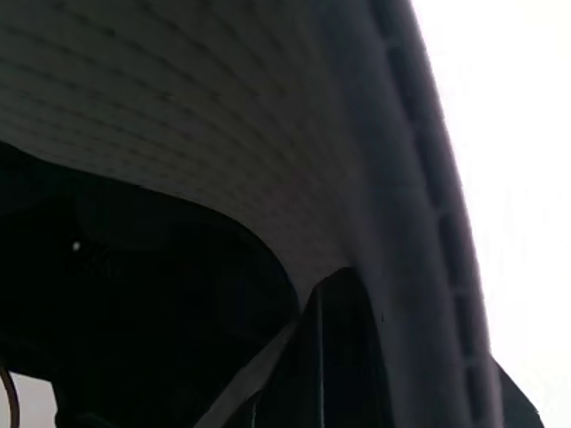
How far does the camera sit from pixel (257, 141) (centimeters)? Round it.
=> 9
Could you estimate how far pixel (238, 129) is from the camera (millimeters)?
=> 94
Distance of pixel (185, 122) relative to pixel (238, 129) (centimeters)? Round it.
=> 1
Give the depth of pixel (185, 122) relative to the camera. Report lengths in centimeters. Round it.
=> 10
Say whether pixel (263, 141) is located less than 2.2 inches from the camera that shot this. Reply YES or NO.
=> NO
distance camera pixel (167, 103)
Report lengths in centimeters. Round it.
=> 10
